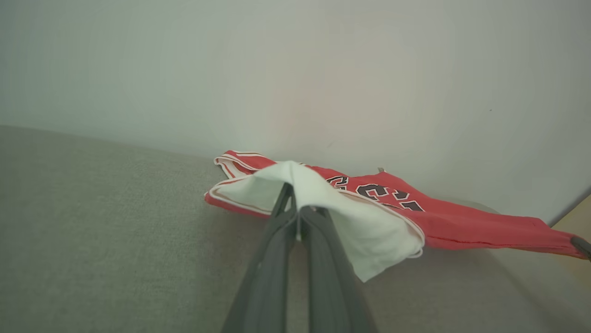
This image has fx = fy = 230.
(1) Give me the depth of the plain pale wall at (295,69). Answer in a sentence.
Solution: Along the camera's viewing axis, the plain pale wall at (295,69) is 16.8 in out.
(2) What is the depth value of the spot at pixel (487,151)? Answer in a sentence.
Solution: The spot at pixel (487,151) is at a depth of 24.8 in.
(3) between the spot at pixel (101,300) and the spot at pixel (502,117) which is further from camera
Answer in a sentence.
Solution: Given the spot at pixel (101,300) and the spot at pixel (502,117), the farther one from the lens is the spot at pixel (502,117).
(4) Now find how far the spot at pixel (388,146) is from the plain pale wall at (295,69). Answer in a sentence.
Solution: The direct distance between the plain pale wall at (295,69) and the spot at pixel (388,146) works out to 11.9 in.
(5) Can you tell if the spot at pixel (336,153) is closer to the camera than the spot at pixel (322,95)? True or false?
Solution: False
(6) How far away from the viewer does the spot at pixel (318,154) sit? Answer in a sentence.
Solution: By my estimate, the spot at pixel (318,154) is 21.5 in from the camera.
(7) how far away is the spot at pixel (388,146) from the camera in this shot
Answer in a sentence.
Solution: In camera coordinates, the spot at pixel (388,146) has a depth of 22.2 in.
